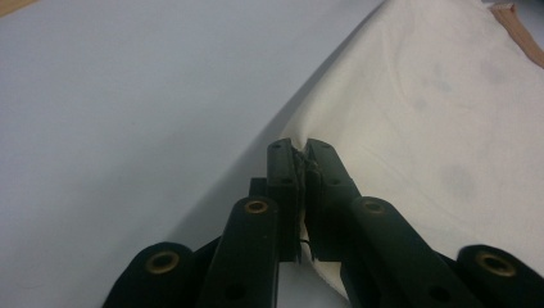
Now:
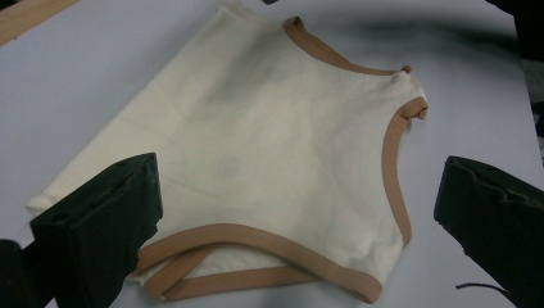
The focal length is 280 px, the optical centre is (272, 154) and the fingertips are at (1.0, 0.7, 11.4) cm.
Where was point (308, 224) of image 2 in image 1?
out of view
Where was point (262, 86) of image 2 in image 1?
[479, 84]
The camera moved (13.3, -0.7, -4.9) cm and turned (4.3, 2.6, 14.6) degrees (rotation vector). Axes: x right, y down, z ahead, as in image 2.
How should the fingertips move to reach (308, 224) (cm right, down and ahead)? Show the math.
Same point in image 1: out of view, so can't triangulate
Estimated depth ≈ 18.5 cm
Right of the camera = (x - centre x) · depth / focal length = (308 - 272) · 18.5 / 280 = 2.4 cm
Down from the camera = (y - centre y) · depth / focal length = (224 - 154) · 18.5 / 280 = 4.6 cm
Offset = (right, down, depth) - fingertips = (2.4, 4.6, 18.5) - (1.0, 0.7, 11.4) = (1.4, 3.9, 7.1) cm
Between the fingers? no
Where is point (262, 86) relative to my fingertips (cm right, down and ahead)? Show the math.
Same point in image 1: (479, 84)
Lens distortion: small
Corrected for the turn = (479, 84) rotated by (-4.3, -2.6, -14.6) degrees = (436, 62)
Disparity in x = 436 - 262 = 174 px
Pixels from centre = 436 - 272 = 164 px
Depth = (focal length · move right - pixels from centre · move ahead) / disparity = (280 · 13.3 - 164 · (-4.9)) / 174 = (3724 - (-803.6)) / 174 = 4527.6 / 174 = 26.0 cm
Right of the camera = (x - centre x) · depth / focal length = (262 - 272) · 26.0 / 280 = -0.9 cm
Down from the camera = (y - centre y) · depth / focal length = (86 - 154) · 26.0 / 280 = -6.3 cm
Offset = (right, down, depth) - fingertips = (-0.9, -6.3, 26.0) - (1.0, 0.7, 11.4) = (-1.9, -7.0, 14.6) cm
Between the fingers? no
